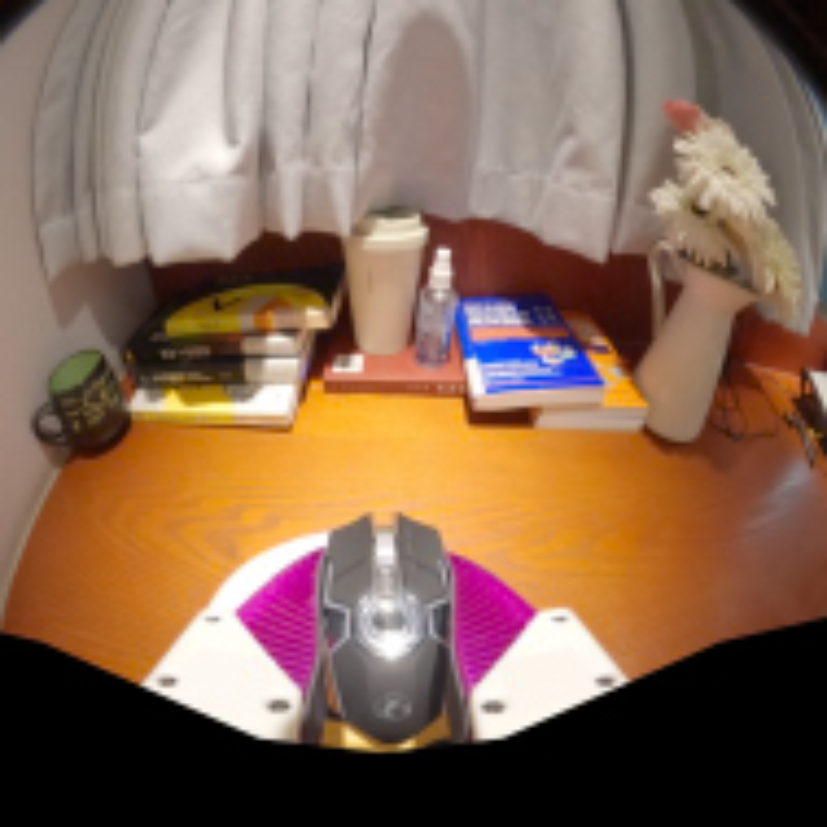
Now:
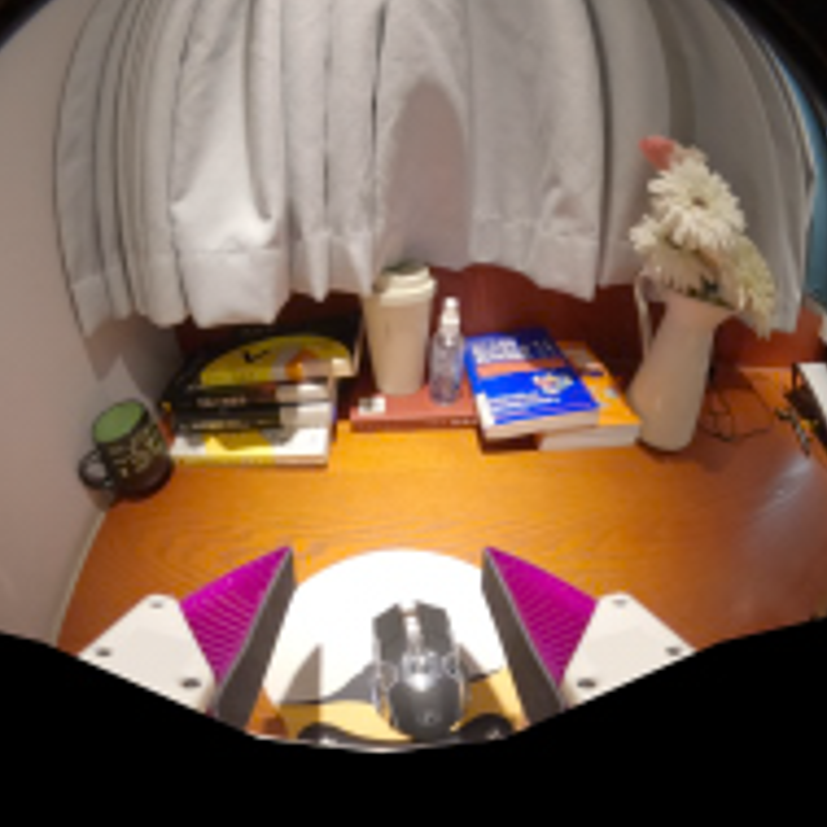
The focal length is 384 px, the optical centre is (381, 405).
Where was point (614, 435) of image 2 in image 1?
[619, 418]
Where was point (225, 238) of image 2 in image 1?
[188, 167]
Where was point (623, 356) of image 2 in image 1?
[630, 338]
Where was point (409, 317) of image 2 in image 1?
[395, 265]
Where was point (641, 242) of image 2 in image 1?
[662, 205]
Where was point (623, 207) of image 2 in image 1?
[642, 171]
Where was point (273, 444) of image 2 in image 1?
[235, 400]
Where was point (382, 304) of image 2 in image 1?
[365, 248]
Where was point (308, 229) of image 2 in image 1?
[282, 159]
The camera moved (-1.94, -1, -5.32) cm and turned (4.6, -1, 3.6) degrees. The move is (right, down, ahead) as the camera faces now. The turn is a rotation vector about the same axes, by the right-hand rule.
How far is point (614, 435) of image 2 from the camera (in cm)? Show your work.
In image 1: (619, 418)
Lens distortion: too large to triangulate
Estimated depth ≈ 43.1 cm
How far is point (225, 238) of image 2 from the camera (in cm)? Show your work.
In image 1: (188, 167)
Lens distortion: too large to triangulate
Estimated depth ≈ 30.0 cm
